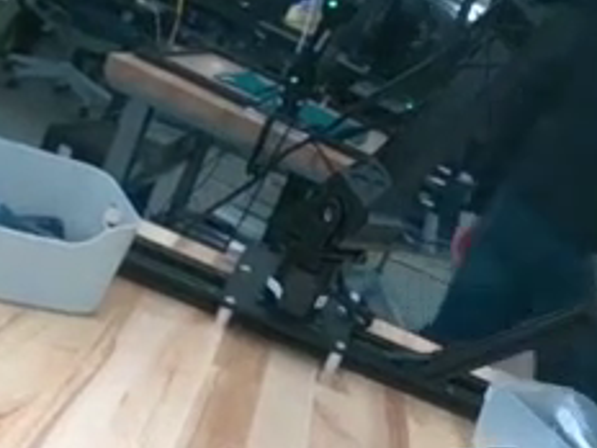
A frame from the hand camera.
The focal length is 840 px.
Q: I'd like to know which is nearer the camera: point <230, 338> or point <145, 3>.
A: point <230, 338>
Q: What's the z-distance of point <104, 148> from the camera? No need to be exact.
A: 268 centimetres
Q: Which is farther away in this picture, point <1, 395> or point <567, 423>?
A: point <567, 423>
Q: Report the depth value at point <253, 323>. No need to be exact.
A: 78 centimetres
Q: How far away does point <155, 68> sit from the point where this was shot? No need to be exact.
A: 212 centimetres
